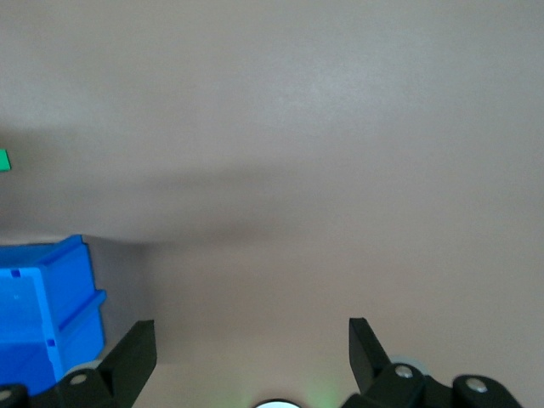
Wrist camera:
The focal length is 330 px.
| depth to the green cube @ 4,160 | 56.2 centimeters. |
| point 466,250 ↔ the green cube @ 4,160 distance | 83.6 centimeters. |
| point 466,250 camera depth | 60.2 centimeters. |
